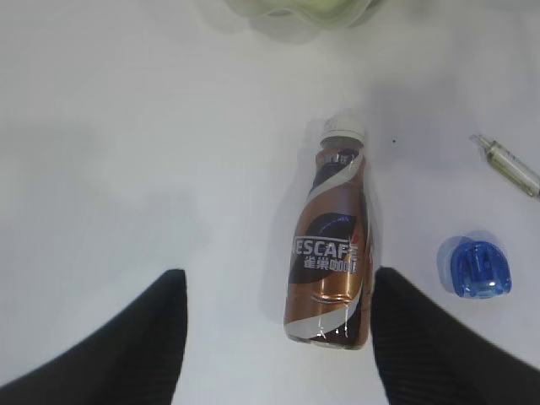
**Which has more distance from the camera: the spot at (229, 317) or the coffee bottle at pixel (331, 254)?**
The spot at (229, 317).

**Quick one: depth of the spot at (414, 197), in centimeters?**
Approximately 32.8cm.

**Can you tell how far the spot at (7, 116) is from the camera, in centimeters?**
Approximately 39.1cm.

